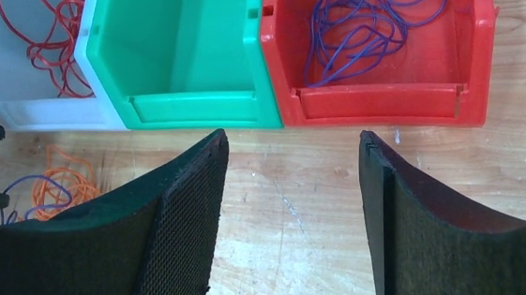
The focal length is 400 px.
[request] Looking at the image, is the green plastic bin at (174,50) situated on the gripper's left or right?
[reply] The answer is left.
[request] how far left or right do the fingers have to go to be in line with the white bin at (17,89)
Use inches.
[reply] 9.2 in left or so.
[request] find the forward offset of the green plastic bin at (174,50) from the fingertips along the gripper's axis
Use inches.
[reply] 6.2 in more.
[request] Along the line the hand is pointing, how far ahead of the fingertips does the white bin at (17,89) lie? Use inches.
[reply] 5.1 in ahead.
